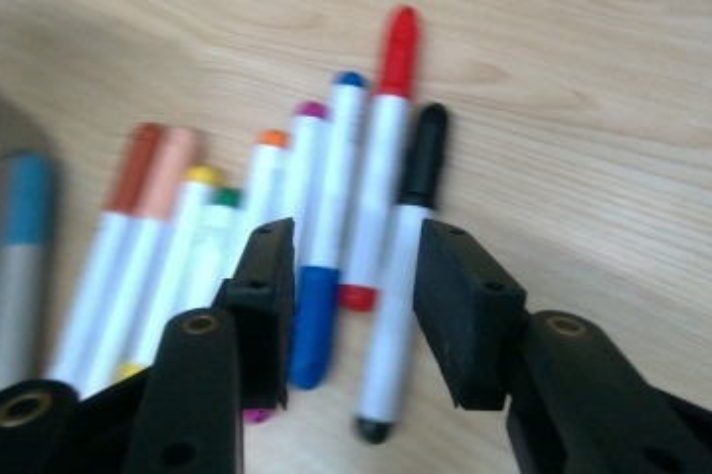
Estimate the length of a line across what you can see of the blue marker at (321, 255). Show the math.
Physical size ≈ 13.4 cm
Endpoints: (304, 388), (346, 73)
Apparent size = √((346 - 304)² + (388 - 73)²) = 318 px
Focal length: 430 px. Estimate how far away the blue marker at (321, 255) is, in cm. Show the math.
Distance = focal length · physical size / apparent size = 430 · 13.4 / 318 = 18.1 cm
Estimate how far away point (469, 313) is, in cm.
7.6
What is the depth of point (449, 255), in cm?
8.6
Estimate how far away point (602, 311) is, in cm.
16.0
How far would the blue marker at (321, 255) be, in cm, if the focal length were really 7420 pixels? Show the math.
Distance = focal length · physical size / apparent size = 7420 · 13.4 / 318 = 312.7 cm
